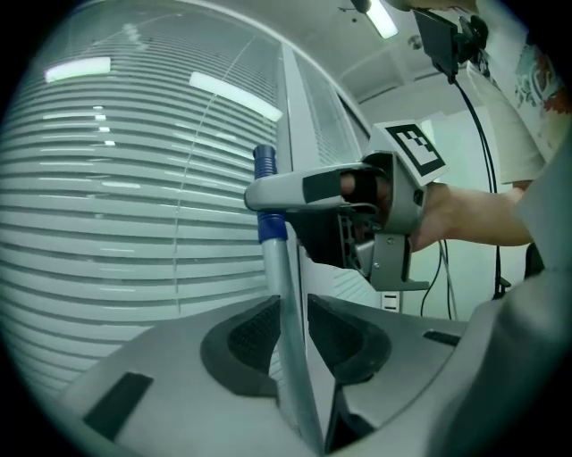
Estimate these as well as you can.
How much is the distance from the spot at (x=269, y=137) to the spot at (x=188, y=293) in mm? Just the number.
336
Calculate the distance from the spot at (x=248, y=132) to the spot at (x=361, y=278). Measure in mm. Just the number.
549
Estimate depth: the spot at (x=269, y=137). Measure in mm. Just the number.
275
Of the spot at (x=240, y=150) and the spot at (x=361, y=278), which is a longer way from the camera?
spot at (x=361, y=278)
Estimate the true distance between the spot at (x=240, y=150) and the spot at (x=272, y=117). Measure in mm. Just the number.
159
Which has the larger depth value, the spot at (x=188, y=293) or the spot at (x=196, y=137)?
spot at (x=196, y=137)
